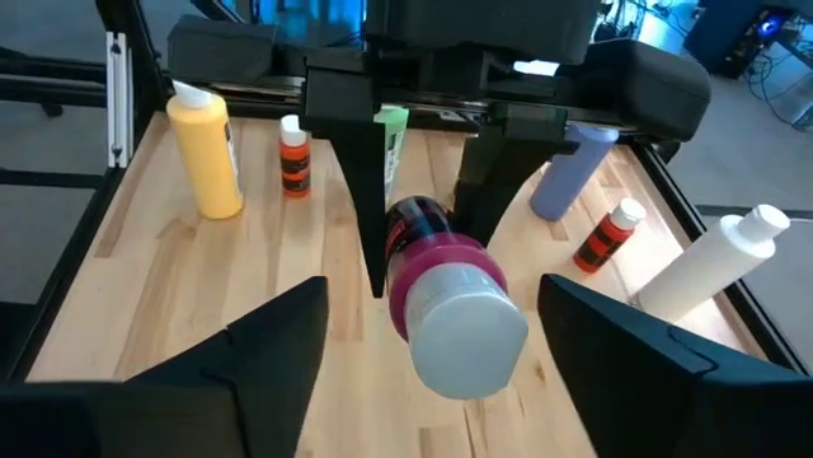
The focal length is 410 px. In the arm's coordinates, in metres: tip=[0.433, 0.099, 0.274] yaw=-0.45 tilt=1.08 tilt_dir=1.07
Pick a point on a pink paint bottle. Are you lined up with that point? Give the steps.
Pink paint bottle: pixel (459, 319)
Going straight down, the gripper lands at: (444, 294)
Gap right in the picture ≈ 0.000 m
Gap up in the picture ≈ -0.014 m
Picture right, in the arm's axes = (cos(yaw), sin(yaw)) = (cos(-0.45), sin(-0.45)) = (0.900, -0.435)
Picture up, in the arm's axes = (-sin(yaw), cos(yaw)) = (0.435, 0.900)
Move = gap right × picture right + gap up × picture up = 0.000 × (0.900, -0.435) + (-0.014) × (0.435, 0.900) = (-0.006, -0.013) m
New position = tip + move = (0.433, 0.099) + (-0.006, -0.013) = (0.427, 0.086) m
Distance to move = √((-0.006)² + (-0.013)²) = 0.014 m
Lined up (within 0.02 m)? 0.014 < 0.02, so yes
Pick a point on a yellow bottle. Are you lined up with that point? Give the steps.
Yellow bottle: pixel (196, 107)
Going straight down, the gripper lands at: (444, 294)
Gap right in the picture ≈ -0.182 m
Gap up in the picture ≈ 0.255 m
Picture right, in the arm's axes = (cos(yaw), sin(yaw)) = (cos(-0.45), sin(-0.45)) = (0.900, -0.435)
Picture up, in the arm's axes = (-sin(yaw), cos(yaw)) = (0.435, 0.900)
Move = gap right × picture right + gap up × picture up = -0.182 × (0.900, -0.435) + 0.255 × (0.435, 0.900) = (-0.053, 0.309) m
New position = tip + move = (0.433, 0.099) + (-0.053, 0.309) = (0.380, 0.408) m
Distance to move = √((-0.053)² + 0.309²) = 0.314 m
Lined up (within 0.02 m)? 0.314 ≥ 0.02, so no
